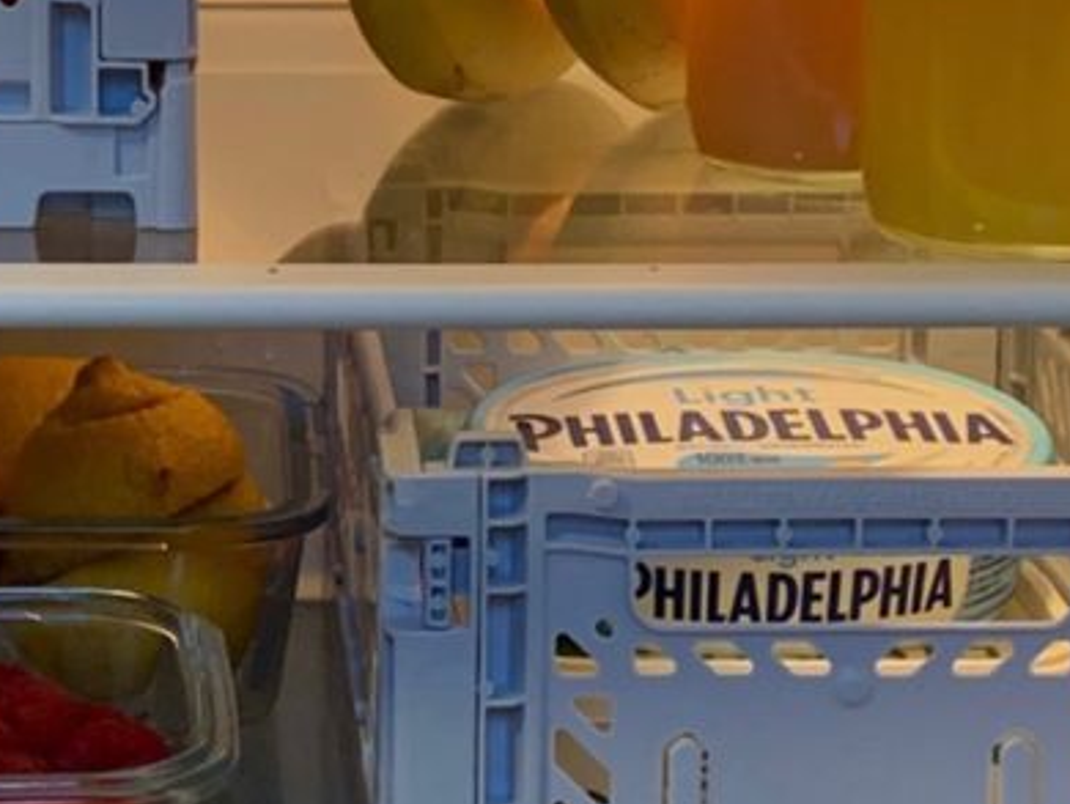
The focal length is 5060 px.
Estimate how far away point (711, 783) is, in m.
0.92
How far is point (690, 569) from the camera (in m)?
0.93
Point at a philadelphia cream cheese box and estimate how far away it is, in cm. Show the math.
Location: (783, 454)
Edges: (473, 421), (986, 509)
Size in pixels = √((986 - 473)² + (509 - 421)²) = 520 px
Physical size ≈ 9.8 cm
Distance = focal length × physical size / size in pixels = 5060 × 9.8 / 520 = 95.4 cm
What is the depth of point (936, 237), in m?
0.88
